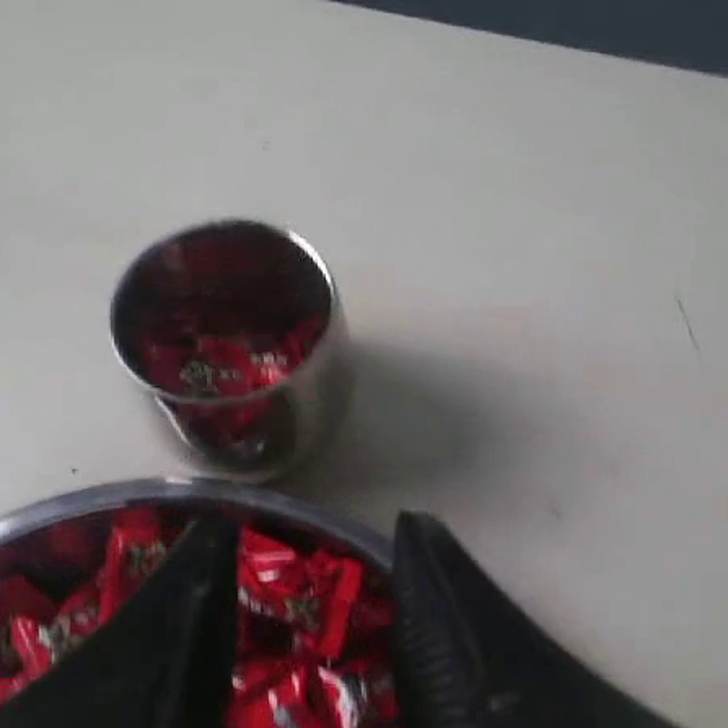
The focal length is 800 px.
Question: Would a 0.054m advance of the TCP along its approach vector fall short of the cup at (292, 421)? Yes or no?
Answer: yes

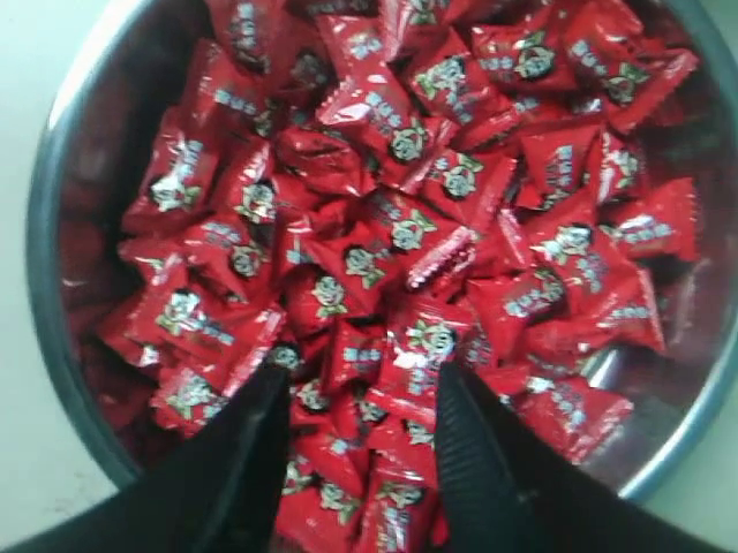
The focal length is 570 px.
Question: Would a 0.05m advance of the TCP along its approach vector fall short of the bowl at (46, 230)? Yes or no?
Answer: yes

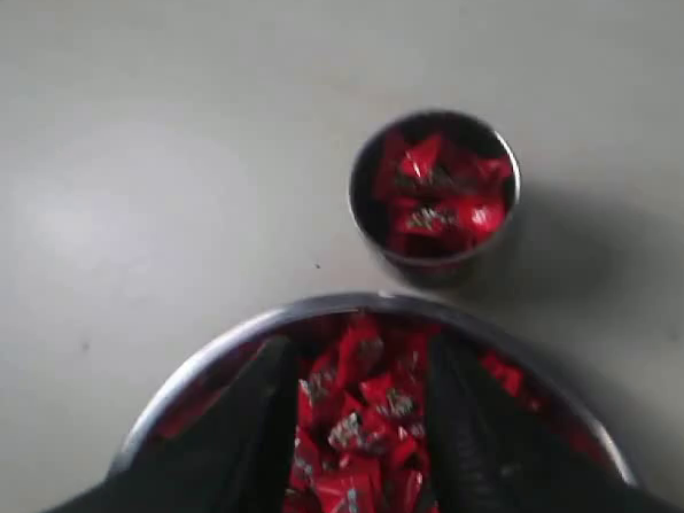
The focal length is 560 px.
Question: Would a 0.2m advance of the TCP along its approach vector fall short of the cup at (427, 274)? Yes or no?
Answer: no

